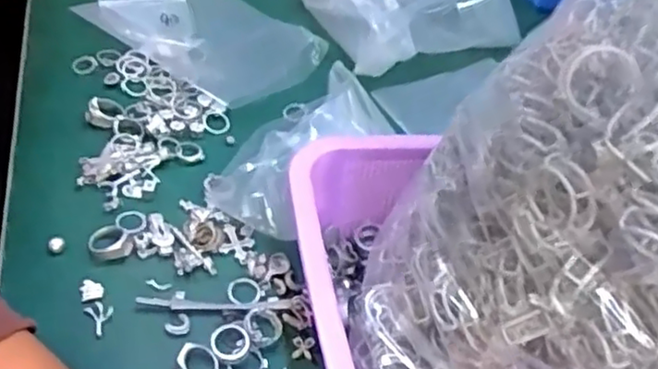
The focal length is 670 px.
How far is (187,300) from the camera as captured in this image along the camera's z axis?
41.1 cm

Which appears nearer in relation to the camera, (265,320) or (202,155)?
(265,320)

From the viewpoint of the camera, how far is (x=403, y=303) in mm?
353

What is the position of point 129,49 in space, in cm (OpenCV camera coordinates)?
(-16.5, -11.1, 54.8)

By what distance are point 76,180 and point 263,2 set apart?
30.1 centimetres

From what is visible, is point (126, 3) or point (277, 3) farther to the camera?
point (277, 3)

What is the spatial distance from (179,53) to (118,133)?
0.314ft

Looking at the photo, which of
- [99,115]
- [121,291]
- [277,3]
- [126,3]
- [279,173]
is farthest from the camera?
[277,3]

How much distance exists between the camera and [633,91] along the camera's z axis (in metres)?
0.233

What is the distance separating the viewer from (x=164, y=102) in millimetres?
525

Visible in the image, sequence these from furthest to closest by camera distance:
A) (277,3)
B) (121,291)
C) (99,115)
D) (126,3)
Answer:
(277,3)
(126,3)
(99,115)
(121,291)

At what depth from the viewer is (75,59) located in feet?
1.772

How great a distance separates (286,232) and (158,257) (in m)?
0.086

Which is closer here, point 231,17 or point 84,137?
point 84,137

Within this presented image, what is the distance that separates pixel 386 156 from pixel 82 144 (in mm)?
224

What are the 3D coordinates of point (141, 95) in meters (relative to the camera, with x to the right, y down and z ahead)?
(-0.150, -0.071, 0.531)

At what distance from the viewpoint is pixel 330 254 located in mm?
442

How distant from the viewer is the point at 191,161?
0.496 meters

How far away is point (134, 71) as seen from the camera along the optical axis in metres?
0.543

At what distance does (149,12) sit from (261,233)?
0.265m

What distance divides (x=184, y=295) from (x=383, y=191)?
0.478 feet

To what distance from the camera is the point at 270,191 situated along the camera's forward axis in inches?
17.74

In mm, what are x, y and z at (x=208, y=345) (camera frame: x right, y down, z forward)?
(-71, 95, 388)
